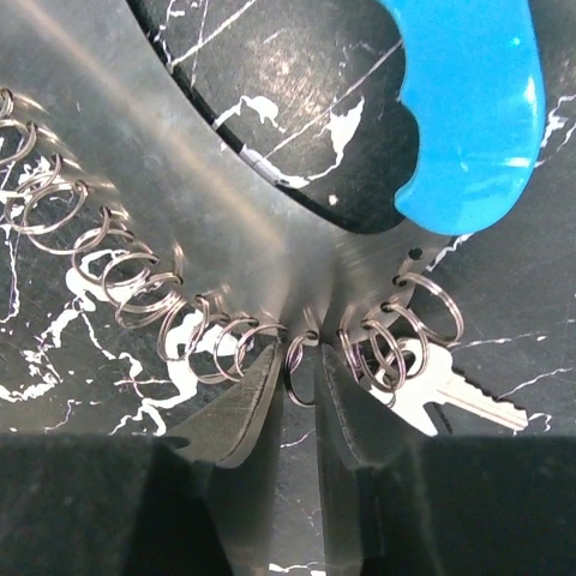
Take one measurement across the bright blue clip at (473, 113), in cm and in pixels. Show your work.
True span ≈ 2.5 cm
Opposite edges: (415, 118), (544, 108)
Apparent span = √((544 - 415)² + (118 - 108)²) = 129 px
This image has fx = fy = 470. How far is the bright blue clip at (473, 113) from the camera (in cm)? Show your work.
Distance from the camera = focal length · true span / apparent span = 470 · 2.5 / 129 = 9.1 cm
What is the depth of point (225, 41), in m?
0.11
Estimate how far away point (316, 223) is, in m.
0.13
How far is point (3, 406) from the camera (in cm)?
22.7
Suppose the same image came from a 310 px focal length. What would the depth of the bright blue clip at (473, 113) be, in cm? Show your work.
Distance from the camera = focal length · true span / apparent span = 310 · 2.5 / 129 = 6.0 cm
